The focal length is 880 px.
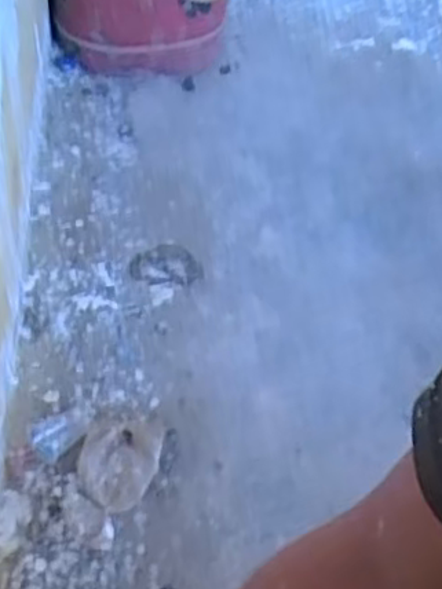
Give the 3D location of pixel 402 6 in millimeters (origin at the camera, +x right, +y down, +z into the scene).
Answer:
(466, -740, 2281)

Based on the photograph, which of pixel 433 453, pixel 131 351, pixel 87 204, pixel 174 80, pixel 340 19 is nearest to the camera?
pixel 433 453

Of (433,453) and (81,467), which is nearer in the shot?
(433,453)

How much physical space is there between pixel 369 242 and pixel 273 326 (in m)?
0.27

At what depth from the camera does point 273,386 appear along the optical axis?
1.52 metres

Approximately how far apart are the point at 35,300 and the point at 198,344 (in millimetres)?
307

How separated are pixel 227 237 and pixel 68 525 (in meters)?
0.63

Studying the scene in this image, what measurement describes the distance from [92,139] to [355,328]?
644mm

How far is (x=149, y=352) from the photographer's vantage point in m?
1.55

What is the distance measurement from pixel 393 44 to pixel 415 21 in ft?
0.43

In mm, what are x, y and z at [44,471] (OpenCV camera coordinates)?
(-278, 279, 1387)

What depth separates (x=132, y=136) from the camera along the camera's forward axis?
5.919 ft

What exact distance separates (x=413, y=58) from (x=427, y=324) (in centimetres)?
85.5

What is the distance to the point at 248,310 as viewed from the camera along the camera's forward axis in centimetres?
161.4

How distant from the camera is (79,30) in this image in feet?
5.80

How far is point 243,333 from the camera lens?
1584 millimetres

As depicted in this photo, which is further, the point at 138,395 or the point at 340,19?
the point at 340,19

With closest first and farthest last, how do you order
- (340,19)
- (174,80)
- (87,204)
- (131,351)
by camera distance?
(131,351)
(87,204)
(174,80)
(340,19)

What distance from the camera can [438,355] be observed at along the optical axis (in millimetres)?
1523

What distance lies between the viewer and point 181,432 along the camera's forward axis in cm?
147.1

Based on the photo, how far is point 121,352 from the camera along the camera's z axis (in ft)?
5.08

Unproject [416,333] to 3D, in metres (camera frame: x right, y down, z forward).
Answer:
(0.340, 0.068, 1.556)

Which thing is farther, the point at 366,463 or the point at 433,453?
the point at 366,463
